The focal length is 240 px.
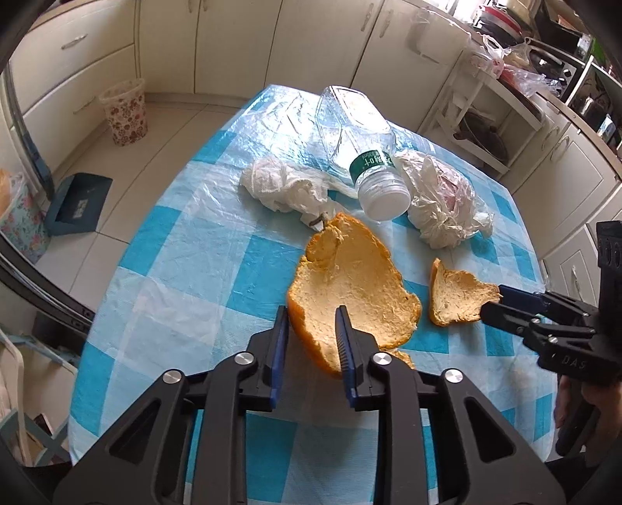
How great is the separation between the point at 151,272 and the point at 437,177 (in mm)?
255

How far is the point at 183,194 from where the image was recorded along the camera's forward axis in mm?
165

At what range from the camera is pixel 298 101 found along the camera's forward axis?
0.930 ft

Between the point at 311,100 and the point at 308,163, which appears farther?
the point at 311,100

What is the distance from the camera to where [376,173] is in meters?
0.171

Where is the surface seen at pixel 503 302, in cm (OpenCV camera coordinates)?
(18.4, 4.8, 16.9)

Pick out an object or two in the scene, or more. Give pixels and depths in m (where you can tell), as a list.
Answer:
- blue-checked table (174, 272): 0.134 m
- blue dustpan (77, 202)
- wire rack (534, 119)
- crumpled plastic bag (443, 202): 0.191 m
- crumpled tissue (279, 187): 0.169 m
- floral waste basket (124, 113)

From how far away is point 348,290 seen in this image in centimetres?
12.7

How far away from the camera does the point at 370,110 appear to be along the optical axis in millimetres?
204

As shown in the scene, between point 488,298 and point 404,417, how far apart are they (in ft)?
0.574

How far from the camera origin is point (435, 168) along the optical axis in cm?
20.9

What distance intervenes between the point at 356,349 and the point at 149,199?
80.4cm

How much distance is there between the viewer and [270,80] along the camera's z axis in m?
0.845

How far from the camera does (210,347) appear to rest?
4.65 inches

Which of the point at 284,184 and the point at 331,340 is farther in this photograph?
the point at 284,184

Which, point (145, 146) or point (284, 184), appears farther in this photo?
point (145, 146)

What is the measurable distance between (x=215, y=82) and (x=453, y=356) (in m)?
1.255

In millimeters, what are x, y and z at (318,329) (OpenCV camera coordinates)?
(4, 36, 108)
